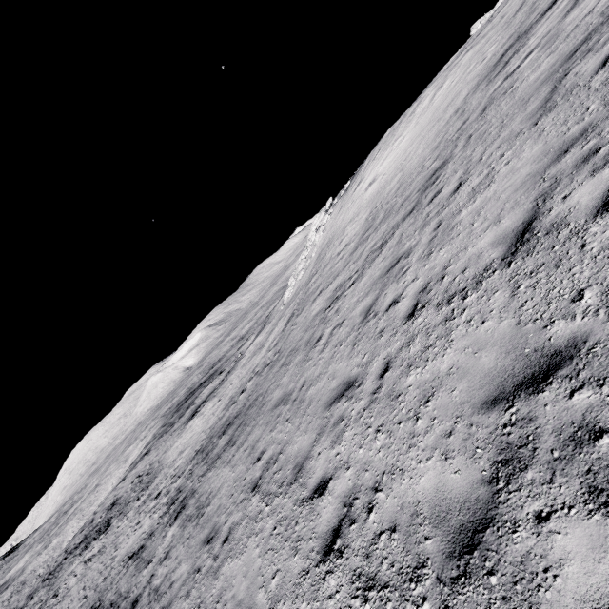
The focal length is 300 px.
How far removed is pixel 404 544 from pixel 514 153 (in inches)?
292

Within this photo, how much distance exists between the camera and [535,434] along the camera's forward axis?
111 inches

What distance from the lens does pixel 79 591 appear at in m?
19.9

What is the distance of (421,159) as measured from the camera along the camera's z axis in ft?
42.9

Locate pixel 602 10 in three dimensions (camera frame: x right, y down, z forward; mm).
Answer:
(6808, -6699, 6949)

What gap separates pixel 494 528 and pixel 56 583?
39.8 meters

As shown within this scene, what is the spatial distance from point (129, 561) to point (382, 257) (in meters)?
19.5

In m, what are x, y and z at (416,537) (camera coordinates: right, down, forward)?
(1.19, 2.47, 3.24)

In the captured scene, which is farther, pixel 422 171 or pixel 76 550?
pixel 76 550

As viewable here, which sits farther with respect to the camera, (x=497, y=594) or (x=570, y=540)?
(x=497, y=594)

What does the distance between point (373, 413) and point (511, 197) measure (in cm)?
462

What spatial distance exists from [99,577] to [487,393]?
1043 inches

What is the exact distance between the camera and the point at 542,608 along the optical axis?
6.95ft

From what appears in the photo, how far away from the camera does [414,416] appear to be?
434 cm

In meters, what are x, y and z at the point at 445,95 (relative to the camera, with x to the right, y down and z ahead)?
(7.09, -10.48, 15.28)

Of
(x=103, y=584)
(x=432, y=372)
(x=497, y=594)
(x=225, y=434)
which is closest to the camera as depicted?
(x=497, y=594)

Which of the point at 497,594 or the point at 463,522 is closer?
the point at 497,594

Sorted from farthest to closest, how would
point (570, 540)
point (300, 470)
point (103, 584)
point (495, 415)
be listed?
point (103, 584)
point (300, 470)
point (495, 415)
point (570, 540)

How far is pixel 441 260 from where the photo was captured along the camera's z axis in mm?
6418

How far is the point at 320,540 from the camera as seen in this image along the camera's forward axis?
14.8ft

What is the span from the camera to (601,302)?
3016 mm

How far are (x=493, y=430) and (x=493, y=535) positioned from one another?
945mm

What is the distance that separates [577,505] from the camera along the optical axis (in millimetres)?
2281
